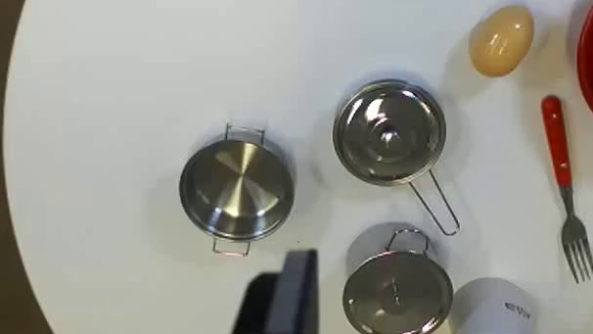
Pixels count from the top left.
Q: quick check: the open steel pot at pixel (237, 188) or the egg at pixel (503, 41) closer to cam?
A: The egg, I think.
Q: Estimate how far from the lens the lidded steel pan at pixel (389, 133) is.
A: About 61.7 cm.
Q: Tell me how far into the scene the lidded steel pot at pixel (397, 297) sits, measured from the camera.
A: The depth is 64.8 cm.
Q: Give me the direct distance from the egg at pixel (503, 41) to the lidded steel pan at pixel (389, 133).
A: My estimate is 12.2 cm.
